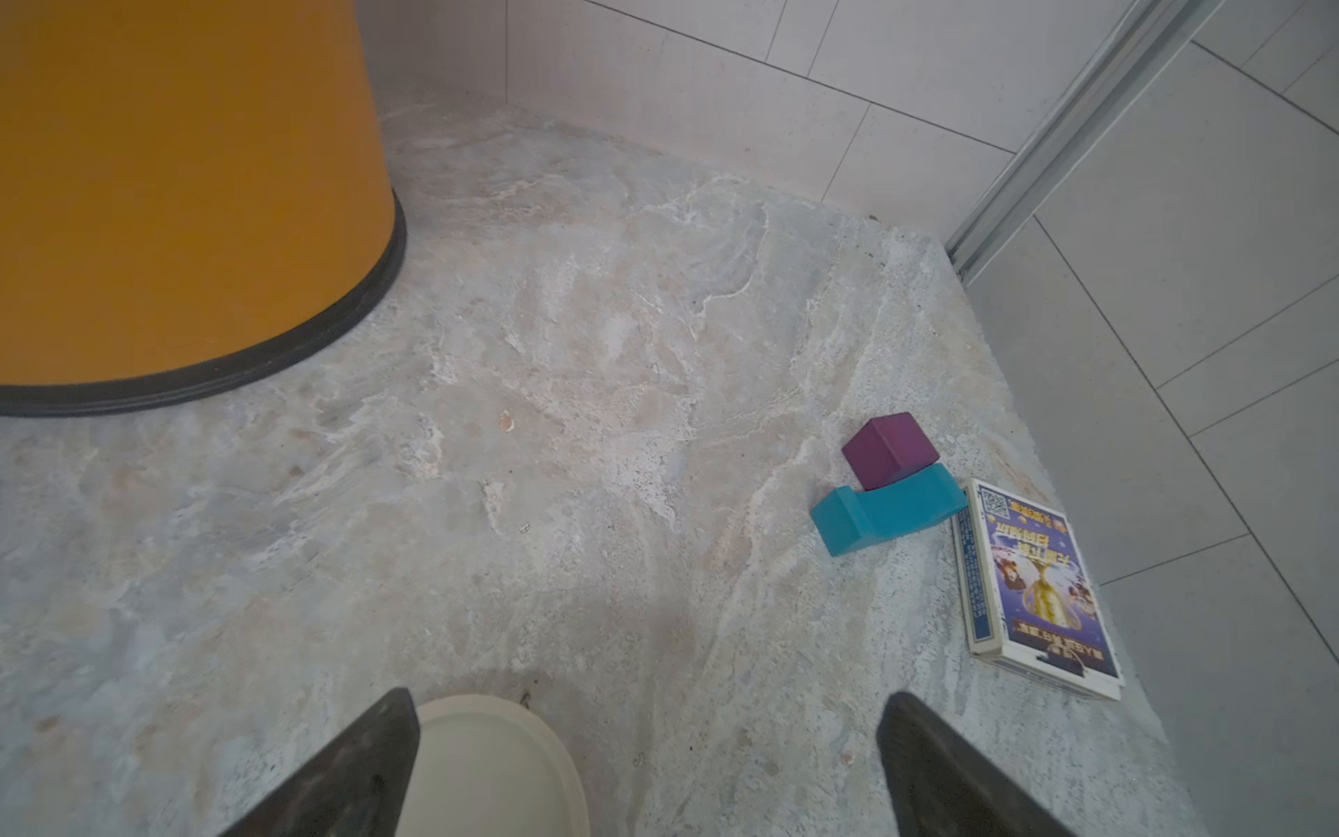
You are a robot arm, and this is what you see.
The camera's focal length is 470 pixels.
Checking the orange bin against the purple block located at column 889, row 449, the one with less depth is the orange bin.
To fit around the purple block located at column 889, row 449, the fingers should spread 4.3 cm.
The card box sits 24.0 cm from the camera.
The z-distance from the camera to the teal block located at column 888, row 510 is 24.6 cm.
